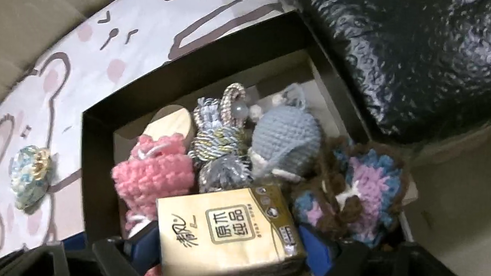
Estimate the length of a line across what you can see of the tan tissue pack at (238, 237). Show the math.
Actual size ≈ 6.1 cm
Endpoints: (161, 247), (297, 231)
Size in pixels = sqrt((297 - 161)^2 + (247 - 231)^2) = 137 px
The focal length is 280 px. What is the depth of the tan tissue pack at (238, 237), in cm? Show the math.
Distance from the camera = focal length * actual size / size in pixels = 280 * 6.1 / 137 = 12.5 cm
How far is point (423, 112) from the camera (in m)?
0.124
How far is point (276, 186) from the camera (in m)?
0.138
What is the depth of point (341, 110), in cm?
17.2
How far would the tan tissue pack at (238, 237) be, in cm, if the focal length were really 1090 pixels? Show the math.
Distance from the camera = focal length * actual size / size in pixels = 1090 * 6.1 / 137 = 48.5 cm
